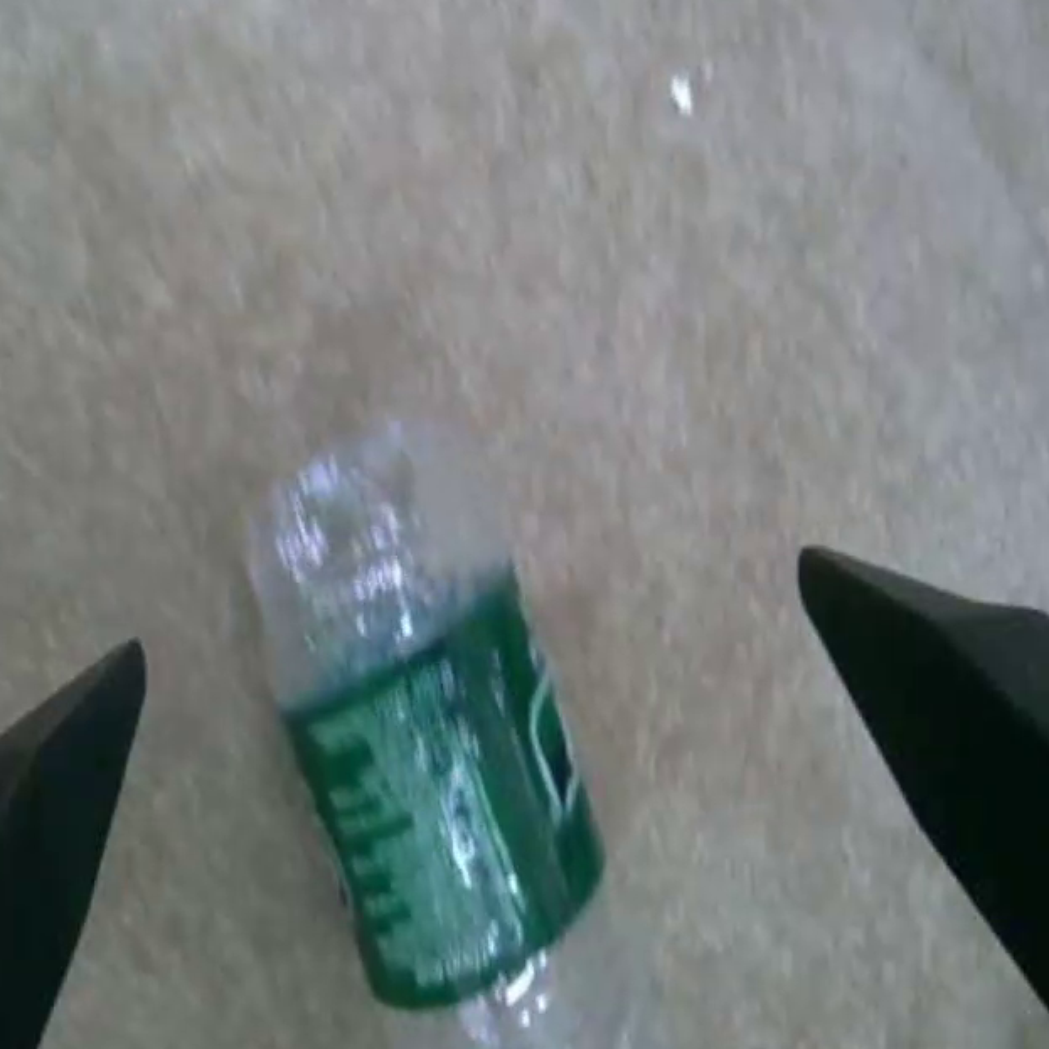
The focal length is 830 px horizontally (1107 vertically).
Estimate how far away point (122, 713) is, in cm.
11.7
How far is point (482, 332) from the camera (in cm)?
23.9
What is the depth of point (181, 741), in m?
0.186
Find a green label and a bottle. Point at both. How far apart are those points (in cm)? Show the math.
Green label: pixel (436, 763), depth ≈ 14.7 cm
Bottle: pixel (415, 692), depth ≈ 14.8 cm
Difference across the image ≈ 1.0 cm
Depth difference = 14.8 − 14.7 = 0.1 cm
Distance = √(difference across the image² + depth difference²) = √(1.0² + 0.1²) = 1.0 cm
